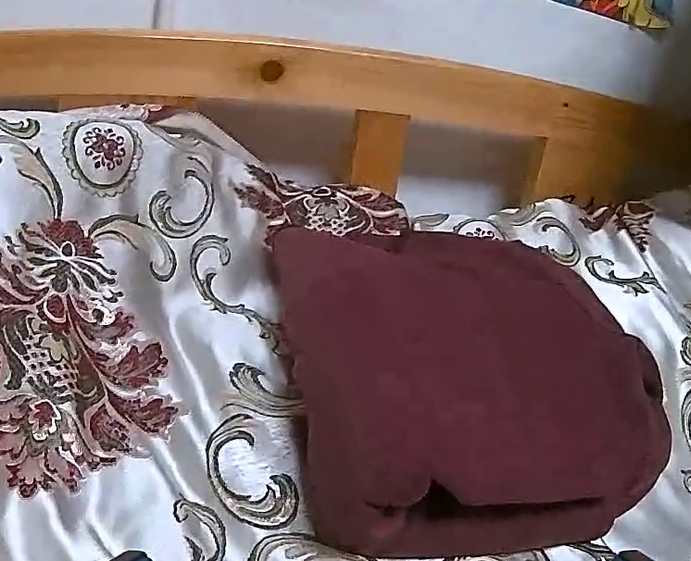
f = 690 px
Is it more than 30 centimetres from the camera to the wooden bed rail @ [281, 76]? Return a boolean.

true

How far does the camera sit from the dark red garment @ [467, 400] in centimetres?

40.7 centimetres

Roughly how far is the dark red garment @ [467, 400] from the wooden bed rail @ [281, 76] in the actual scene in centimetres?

32.6 centimetres

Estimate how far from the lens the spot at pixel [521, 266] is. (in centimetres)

51.1 centimetres

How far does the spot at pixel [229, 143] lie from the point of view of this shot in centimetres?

58.6 centimetres

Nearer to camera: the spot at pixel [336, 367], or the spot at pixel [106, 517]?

the spot at pixel [106, 517]

